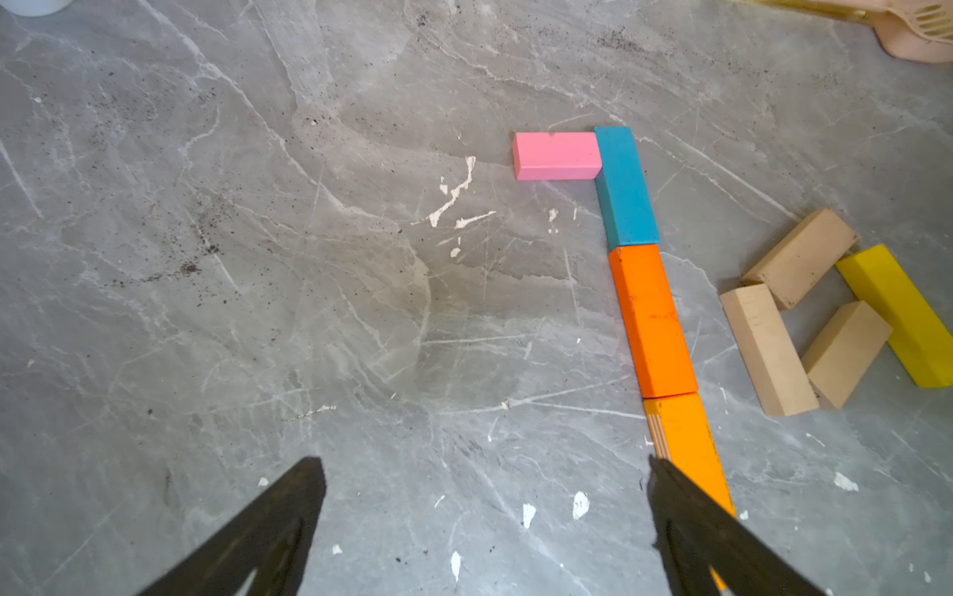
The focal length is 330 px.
Please, the length of the pink block seen at (557, 154)?

6.3 cm

Please, the length of the blue block seen at (627, 185)?

8.9 cm

The blue block seen at (627, 185): how wide?

3.3 cm

Teleop here, how wide is the pink block seen at (557, 154) so I can set the jaws?

3.2 cm

Estimate, in the real 3D scene, the distance from the pink block seen at (557, 154) to the blue block seen at (627, 185).

5.3 cm

Looking at this photo, what's the depth of the grey tabletop seen at (258, 259)?

20.5 cm

